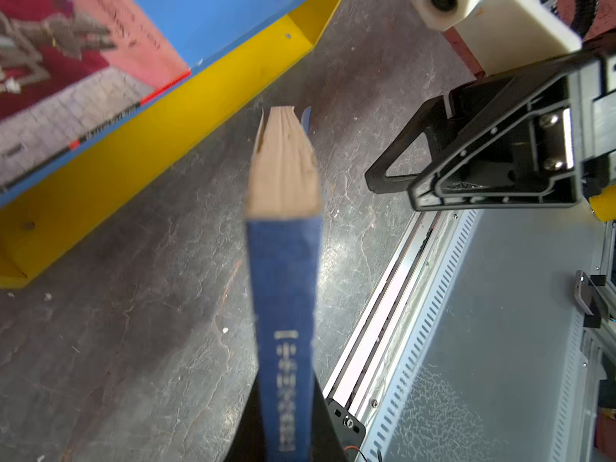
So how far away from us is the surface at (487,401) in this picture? Roughly 477 mm
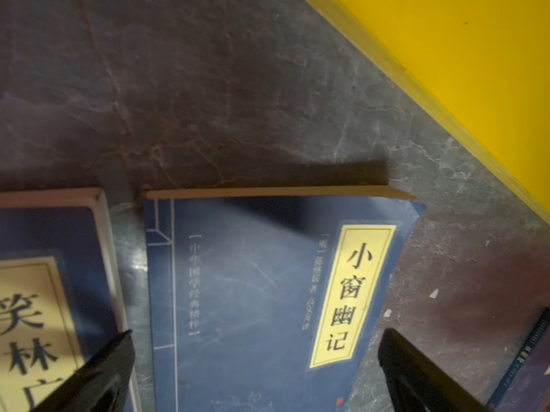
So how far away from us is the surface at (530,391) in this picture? Roughly 397 mm
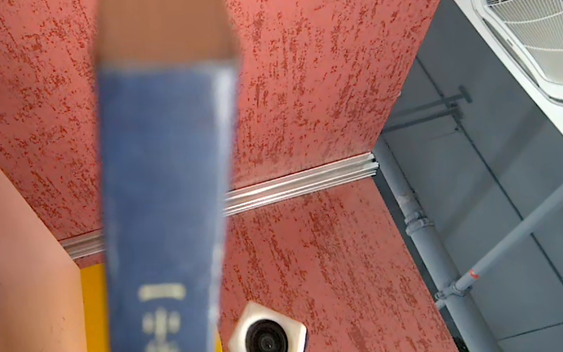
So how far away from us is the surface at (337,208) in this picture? Roughly 1039 mm
